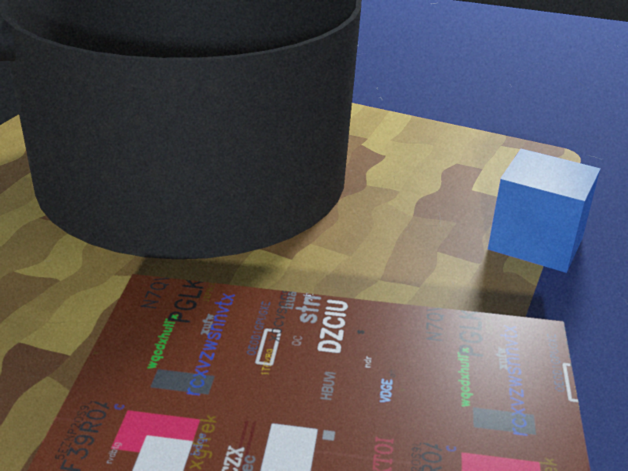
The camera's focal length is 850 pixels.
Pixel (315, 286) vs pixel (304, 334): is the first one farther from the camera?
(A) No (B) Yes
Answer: (B) Yes
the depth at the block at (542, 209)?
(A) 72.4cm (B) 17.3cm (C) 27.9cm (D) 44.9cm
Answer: (D) 44.9cm
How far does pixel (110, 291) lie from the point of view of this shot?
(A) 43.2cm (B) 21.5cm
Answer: (A) 43.2cm
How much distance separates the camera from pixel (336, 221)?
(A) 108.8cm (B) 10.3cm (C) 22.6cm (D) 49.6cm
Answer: (D) 49.6cm
